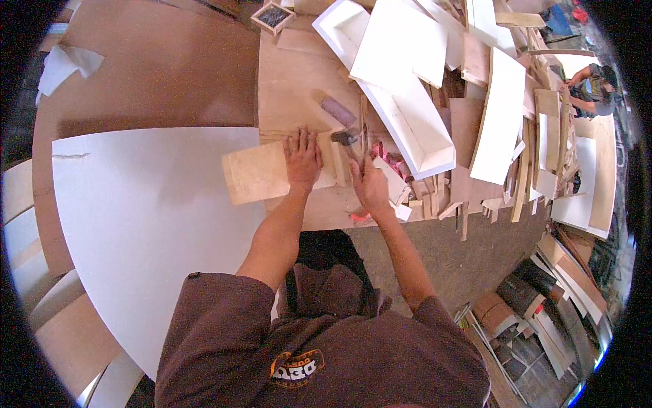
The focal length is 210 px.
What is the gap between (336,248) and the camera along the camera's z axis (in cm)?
56.8

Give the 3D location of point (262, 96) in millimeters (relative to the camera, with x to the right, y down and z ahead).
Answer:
(-176, -289, 538)

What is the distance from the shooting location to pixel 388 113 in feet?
1.57

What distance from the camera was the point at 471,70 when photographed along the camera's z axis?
40.6 cm

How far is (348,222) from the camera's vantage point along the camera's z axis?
625 mm

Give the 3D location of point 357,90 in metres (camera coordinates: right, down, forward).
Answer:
(0.098, -0.310, 0.553)

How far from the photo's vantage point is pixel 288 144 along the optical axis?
54.2 cm

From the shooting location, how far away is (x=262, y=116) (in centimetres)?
54.9

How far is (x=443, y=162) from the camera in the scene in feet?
1.55

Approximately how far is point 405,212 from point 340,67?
1.609ft

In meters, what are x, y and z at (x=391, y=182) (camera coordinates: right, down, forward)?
(0.199, -0.042, 0.594)

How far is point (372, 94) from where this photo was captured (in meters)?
0.46

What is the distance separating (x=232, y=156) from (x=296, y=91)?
25.9 centimetres

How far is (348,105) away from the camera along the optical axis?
558 millimetres
